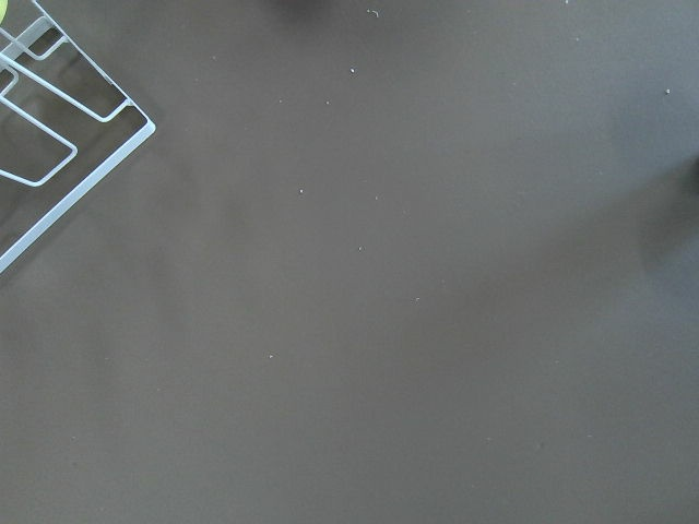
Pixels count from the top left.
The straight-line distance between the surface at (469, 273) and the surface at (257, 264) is 16.8 cm.
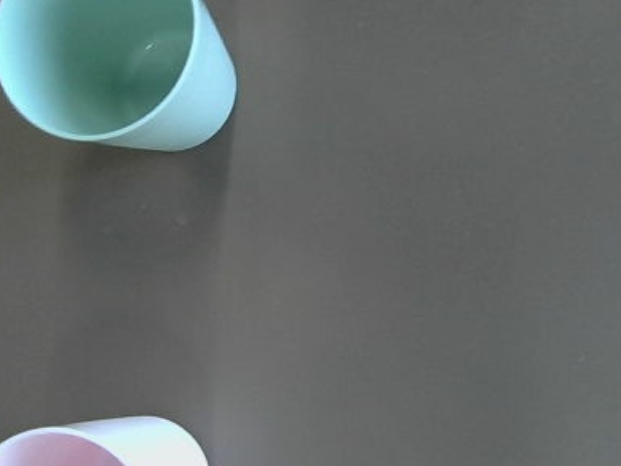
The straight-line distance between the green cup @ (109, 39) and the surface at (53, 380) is 15.6 cm.
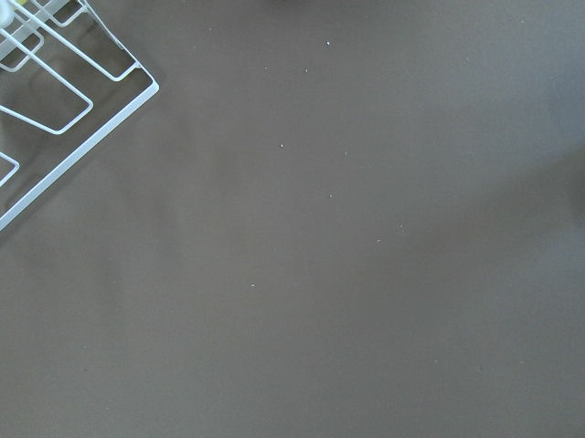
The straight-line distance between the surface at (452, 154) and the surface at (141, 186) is 29.3 cm.
